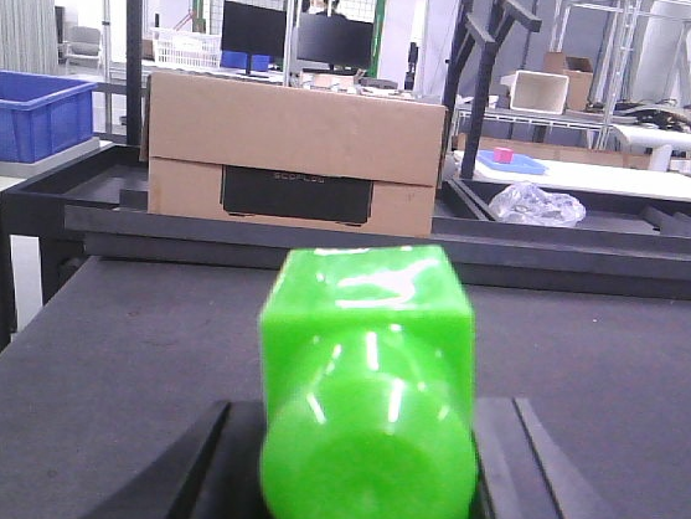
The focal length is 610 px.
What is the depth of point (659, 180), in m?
2.431
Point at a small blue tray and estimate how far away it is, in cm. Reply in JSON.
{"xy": [521, 163], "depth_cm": 231.2}
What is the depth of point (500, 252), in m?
1.009
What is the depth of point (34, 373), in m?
0.657
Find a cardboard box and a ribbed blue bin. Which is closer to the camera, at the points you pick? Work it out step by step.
Cardboard box: at (241, 150), depth ≈ 93.7 cm
Ribbed blue bin: at (34, 116), depth ≈ 140.5 cm
Comparison: 93.7 < 140.5
Closer to the camera: cardboard box
